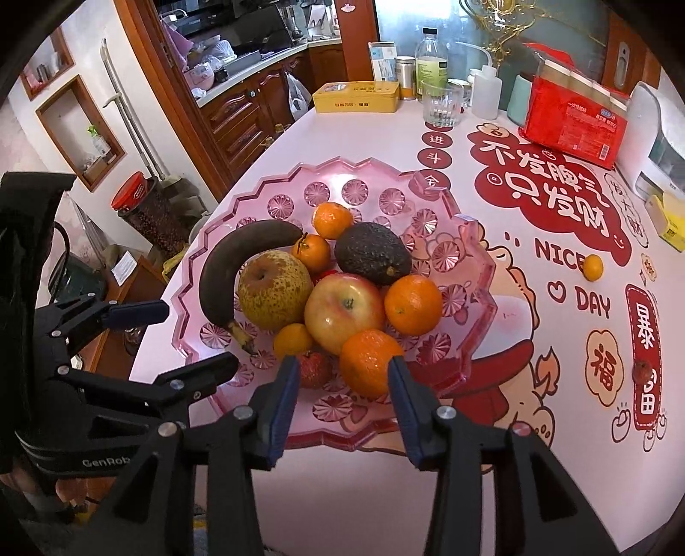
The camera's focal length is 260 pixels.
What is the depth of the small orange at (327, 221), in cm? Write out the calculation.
Real size: about 3.7 cm
Edges: (317, 232), (344, 206)
Size in pixels = sqrt((344 - 317)^2 + (232 - 206)^2) = 37 px
Depth = focal length * real size / size in pixels = 260 * 3.7 / 37 = 26.0 cm
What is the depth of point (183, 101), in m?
0.68
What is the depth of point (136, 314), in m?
0.14
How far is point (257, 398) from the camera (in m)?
0.09
